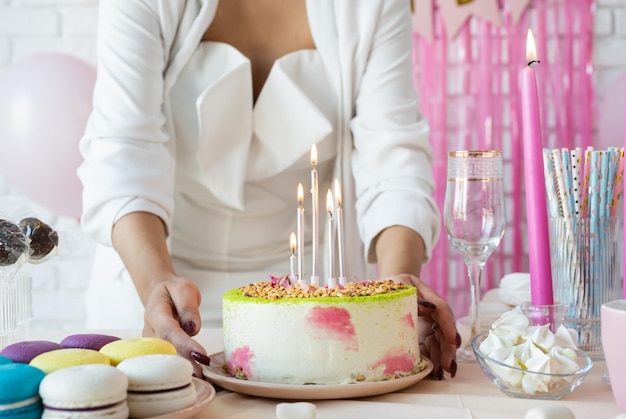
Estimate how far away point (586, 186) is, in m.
0.91
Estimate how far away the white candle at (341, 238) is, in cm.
83.9
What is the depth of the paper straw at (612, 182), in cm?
90.4
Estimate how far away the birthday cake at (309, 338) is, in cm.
75.6
